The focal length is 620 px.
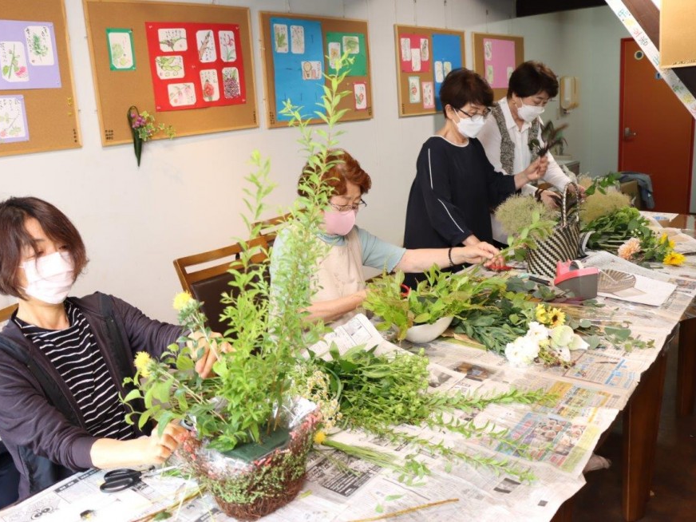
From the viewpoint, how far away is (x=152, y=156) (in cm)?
350

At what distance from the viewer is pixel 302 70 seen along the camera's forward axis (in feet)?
14.4

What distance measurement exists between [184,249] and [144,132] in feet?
2.42

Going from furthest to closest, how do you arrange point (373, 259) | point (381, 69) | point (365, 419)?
point (381, 69), point (373, 259), point (365, 419)

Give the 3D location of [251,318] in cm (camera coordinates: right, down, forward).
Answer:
(-17, 10, 110)

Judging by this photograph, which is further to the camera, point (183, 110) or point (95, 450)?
point (183, 110)

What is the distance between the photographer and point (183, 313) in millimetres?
1087

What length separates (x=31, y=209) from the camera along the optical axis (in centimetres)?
150

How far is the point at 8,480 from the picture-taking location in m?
1.52

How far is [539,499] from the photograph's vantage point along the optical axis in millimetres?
1156

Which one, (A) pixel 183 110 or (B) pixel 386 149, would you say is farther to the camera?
(B) pixel 386 149

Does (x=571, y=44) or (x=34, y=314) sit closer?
(x=34, y=314)

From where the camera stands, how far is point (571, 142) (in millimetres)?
8184

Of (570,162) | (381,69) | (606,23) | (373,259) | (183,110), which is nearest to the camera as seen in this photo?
(373,259)

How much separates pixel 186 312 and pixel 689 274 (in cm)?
217

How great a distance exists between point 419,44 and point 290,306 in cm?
485

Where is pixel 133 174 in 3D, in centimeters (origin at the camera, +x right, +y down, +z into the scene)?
(-119, -48, 340)

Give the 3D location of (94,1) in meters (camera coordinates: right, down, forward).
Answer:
(-1.29, -1.32, 3.12)

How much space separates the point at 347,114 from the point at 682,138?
5.12 m

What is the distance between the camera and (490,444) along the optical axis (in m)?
1.33

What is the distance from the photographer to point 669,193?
8094 mm

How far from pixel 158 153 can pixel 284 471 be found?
2787 mm

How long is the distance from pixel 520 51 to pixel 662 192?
285 cm
